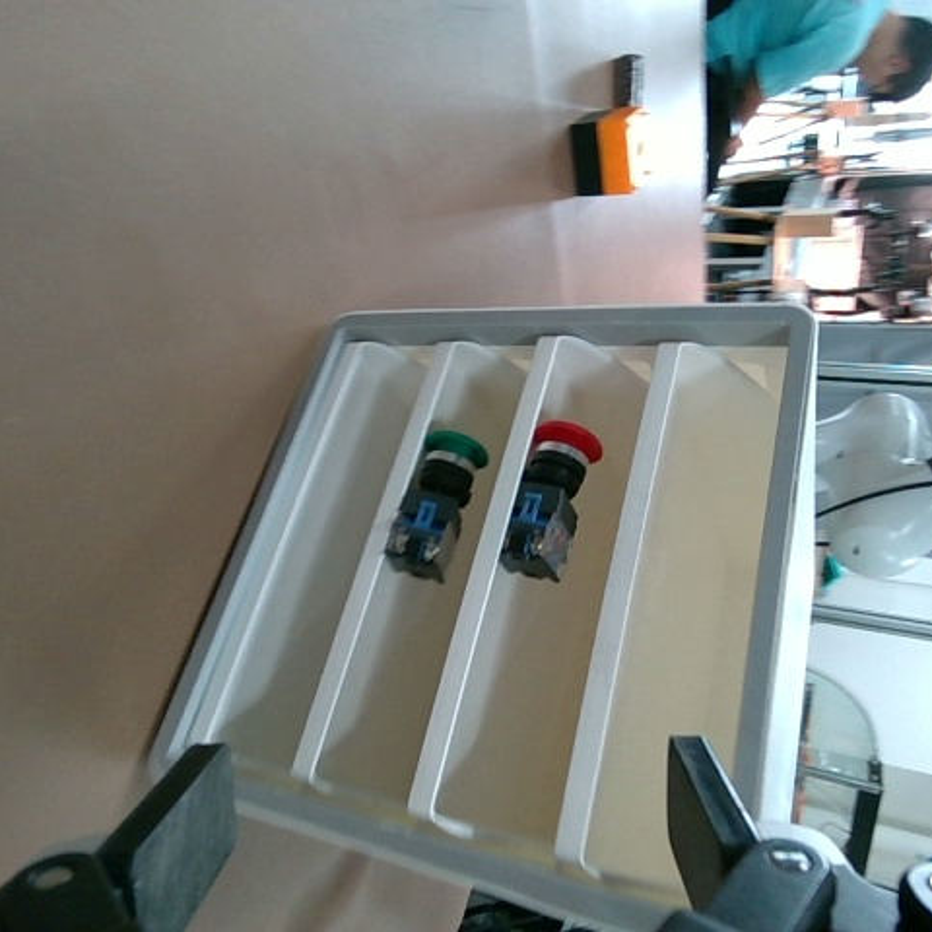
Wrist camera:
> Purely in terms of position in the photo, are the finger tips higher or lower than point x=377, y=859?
In the photo, the finger tips appear higher than point x=377, y=859.
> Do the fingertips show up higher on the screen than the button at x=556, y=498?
No.
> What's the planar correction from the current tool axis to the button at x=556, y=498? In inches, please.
It's 1.5 inches right and 1.3 inches up in the gripper's frame.
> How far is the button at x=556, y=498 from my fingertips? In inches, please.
8.5 inches, roughly.
